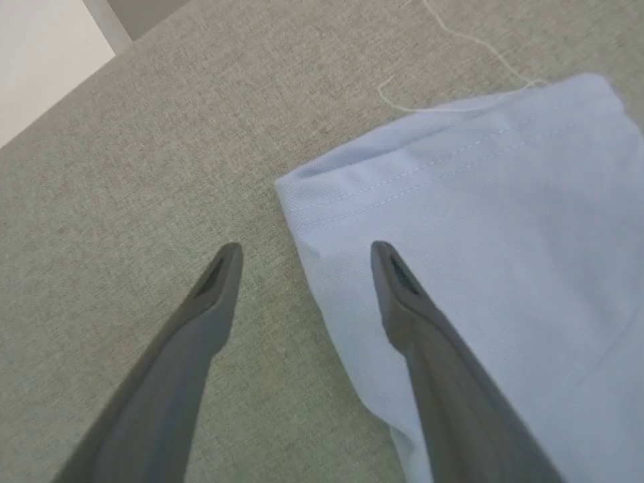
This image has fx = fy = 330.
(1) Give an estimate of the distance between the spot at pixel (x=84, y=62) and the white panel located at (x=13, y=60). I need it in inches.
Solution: 4.1 in
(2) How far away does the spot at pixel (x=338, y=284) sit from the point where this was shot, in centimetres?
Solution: 13.0 cm
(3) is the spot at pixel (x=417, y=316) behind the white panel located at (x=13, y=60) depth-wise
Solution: Nope
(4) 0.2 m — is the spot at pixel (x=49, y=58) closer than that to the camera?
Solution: Nope
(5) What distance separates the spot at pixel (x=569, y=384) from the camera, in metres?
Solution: 0.130 m
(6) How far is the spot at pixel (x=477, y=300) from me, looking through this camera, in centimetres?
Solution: 13.1 cm
